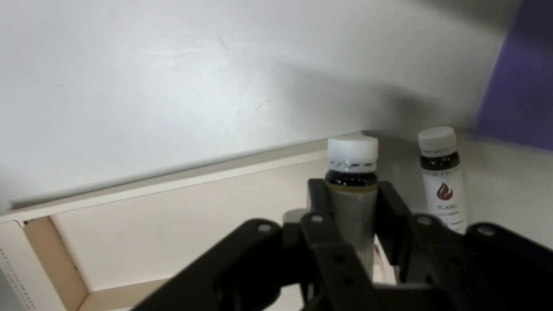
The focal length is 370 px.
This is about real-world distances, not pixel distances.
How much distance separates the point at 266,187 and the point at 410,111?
4.43 inches

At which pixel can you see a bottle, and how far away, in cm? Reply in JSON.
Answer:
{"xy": [352, 154], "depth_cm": 16.8}

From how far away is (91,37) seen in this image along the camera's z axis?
0.816ft

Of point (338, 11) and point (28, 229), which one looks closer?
point (338, 11)

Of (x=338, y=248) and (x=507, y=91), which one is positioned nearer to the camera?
(x=338, y=248)

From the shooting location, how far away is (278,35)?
0.24 metres

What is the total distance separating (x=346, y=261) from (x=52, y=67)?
25.4 cm

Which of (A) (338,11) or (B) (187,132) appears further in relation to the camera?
(B) (187,132)

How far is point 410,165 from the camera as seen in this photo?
254mm

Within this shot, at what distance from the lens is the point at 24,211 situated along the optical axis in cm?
27.9

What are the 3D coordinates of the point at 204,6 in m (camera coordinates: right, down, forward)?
(-0.045, -0.094, 0.235)

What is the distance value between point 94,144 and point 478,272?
10.37 inches

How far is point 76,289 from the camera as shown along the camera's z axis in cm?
30.9

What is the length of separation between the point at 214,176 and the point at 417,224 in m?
0.16

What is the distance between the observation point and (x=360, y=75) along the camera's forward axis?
0.24 m

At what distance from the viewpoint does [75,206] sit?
28.2cm

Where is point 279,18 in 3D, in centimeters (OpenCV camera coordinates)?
(0.2, -8.6, 23.3)

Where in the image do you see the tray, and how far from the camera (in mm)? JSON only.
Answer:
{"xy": [189, 221], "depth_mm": 284}

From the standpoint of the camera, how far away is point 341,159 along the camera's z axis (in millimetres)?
170
